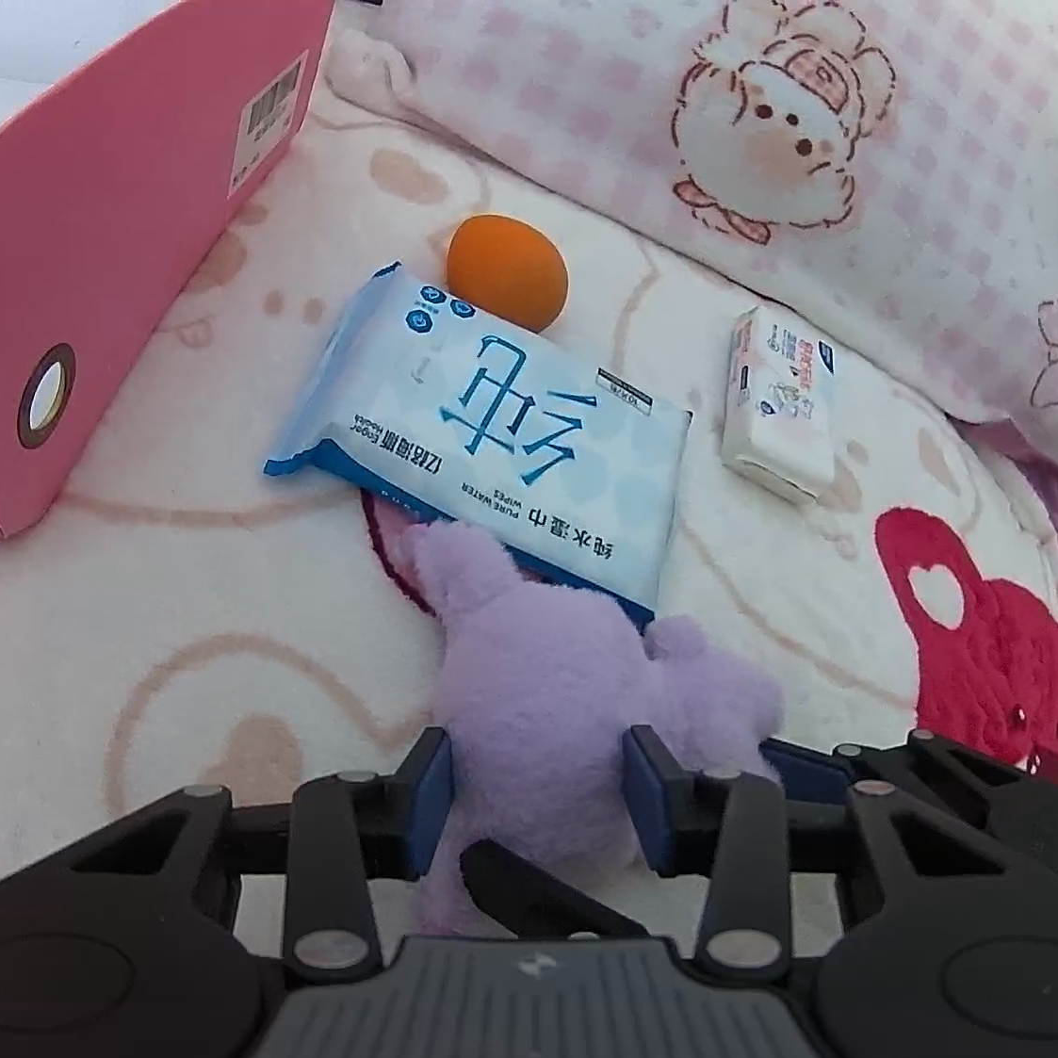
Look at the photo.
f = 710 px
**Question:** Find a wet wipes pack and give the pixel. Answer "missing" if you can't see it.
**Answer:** x=497, y=442

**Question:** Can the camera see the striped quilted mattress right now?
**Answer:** no

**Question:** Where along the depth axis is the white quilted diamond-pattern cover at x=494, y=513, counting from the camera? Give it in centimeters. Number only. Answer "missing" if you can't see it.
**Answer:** missing

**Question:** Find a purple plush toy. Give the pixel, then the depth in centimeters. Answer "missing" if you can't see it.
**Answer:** x=545, y=715, 15 centimetres

